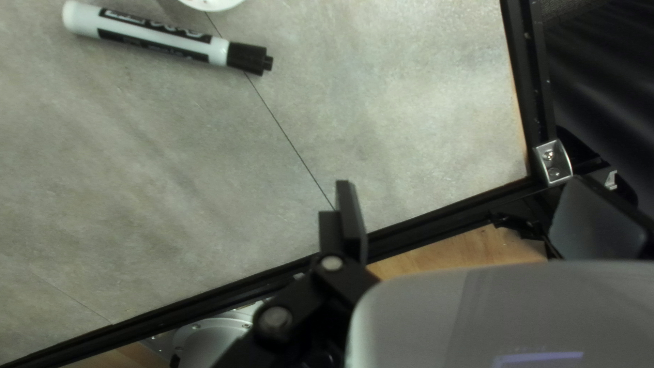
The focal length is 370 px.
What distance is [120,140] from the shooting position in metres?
0.260

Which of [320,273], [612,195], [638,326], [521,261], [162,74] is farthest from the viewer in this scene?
[521,261]

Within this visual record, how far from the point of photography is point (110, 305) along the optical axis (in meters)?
0.370

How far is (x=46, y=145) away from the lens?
0.257 m

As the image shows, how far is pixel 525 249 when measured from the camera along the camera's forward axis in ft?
1.151

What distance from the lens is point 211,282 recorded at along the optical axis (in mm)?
358

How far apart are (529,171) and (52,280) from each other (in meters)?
0.434

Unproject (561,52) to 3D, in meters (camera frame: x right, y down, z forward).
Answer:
(0.258, -0.144, 0.406)

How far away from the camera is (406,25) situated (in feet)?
0.748

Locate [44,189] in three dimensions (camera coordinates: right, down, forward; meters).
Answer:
(-0.216, 0.005, 0.280)

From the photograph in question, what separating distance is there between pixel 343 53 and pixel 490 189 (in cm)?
16.8

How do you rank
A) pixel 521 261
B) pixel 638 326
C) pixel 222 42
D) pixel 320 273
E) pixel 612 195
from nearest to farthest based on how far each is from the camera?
pixel 638 326, pixel 320 273, pixel 612 195, pixel 222 42, pixel 521 261

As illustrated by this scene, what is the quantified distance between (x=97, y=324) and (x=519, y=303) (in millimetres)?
440

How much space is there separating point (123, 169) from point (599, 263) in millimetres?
288

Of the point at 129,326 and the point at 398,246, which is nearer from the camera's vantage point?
the point at 398,246

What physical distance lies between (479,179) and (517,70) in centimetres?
8.8

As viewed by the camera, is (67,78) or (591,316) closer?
(591,316)

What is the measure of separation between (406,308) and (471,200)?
0.254 metres

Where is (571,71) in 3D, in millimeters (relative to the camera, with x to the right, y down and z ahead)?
(248, -115, 376)

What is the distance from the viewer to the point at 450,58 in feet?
0.793

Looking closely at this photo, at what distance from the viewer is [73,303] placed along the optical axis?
0.363 m

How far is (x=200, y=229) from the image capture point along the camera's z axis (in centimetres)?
31.6
